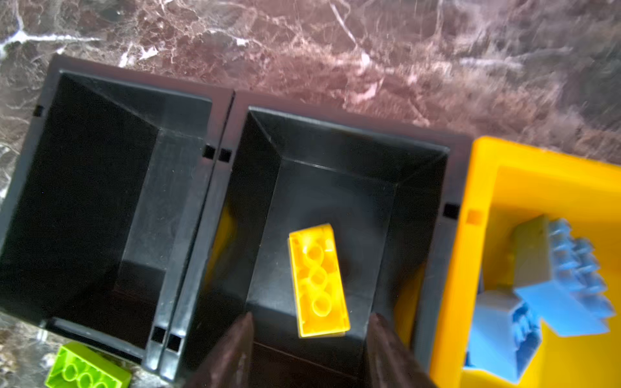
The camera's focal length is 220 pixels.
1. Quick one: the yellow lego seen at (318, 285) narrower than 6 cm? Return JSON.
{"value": true}
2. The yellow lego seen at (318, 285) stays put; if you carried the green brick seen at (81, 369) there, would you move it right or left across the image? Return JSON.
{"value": "right"}
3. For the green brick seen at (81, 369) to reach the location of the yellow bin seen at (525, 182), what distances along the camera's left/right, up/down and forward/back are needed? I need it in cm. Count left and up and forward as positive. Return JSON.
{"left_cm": -30.1, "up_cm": 14.1, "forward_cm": -7.2}
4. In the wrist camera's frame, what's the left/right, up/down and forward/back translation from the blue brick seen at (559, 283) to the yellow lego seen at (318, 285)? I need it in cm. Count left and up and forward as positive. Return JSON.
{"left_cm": 12.7, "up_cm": -0.8, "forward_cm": 1.9}
